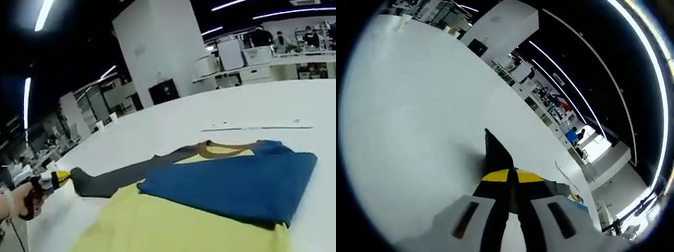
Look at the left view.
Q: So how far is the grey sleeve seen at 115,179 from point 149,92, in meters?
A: 2.898
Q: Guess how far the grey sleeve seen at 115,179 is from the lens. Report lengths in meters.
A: 0.461
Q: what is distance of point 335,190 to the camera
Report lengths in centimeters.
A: 15.6
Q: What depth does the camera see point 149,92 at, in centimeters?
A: 326.9
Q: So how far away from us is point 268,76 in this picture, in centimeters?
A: 201.5
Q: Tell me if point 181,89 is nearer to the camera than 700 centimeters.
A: Yes.
